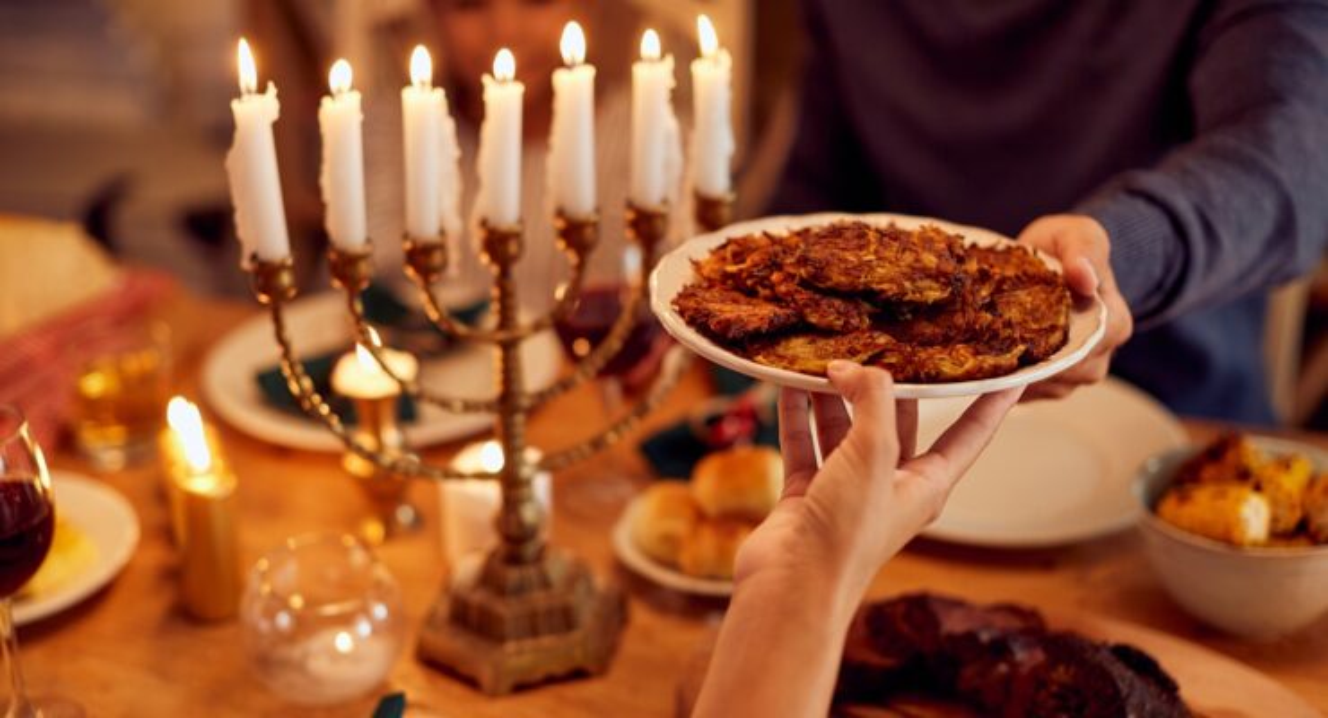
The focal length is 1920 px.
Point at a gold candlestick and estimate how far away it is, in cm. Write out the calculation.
Position in the image: (524, 571)
Edges: (481, 230), (539, 679)
Apparent size = √((539 − 481)² + (679 − 230)²) = 453 px
True size ≈ 23.7 cm
Depth = focal length × true size / apparent size = 1920 × 23.7 / 453 = 100.5 cm
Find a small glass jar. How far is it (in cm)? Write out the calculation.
Position in the image: (322, 620)
Edges: (311, 535), (332, 702)
Apparent size = √((332 − 311)² + (702 − 535)²) = 168 px
True size ≈ 8.5 cm
Depth = focal length × true size / apparent size = 1920 × 8.5 / 168 = 97.1 cm
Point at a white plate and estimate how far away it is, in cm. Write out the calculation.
Position in the image: (718, 354)
Edges: (650, 282), (1099, 340)
Apparent size = √((1099 − 650)² + (340 − 282)²) = 453 px
True size ≈ 20.4 cm
Depth = focal length × true size / apparent size = 1920 × 20.4 / 453 = 86.5 cm
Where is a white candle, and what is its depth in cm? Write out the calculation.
Position in the image: (255, 167)
Edges: (243, 38), (262, 259)
Apparent size = √((262 − 243)² + (259 − 38)²) = 222 px
True size ≈ 10.3 cm
Depth = focal length × true size / apparent size = 1920 × 10.3 / 222 = 89.1 cm
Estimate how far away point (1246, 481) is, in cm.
101.3
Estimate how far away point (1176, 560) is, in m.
0.999
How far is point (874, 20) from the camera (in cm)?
149.3
